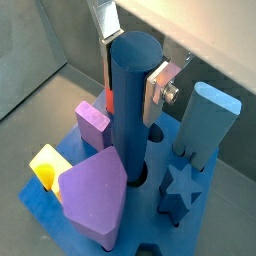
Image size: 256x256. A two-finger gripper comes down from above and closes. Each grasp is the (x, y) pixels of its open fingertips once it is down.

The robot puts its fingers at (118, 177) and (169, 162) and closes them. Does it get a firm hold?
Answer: No

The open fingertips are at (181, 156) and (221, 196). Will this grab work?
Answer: No

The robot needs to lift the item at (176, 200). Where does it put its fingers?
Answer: [[155, 173], [194, 220]]

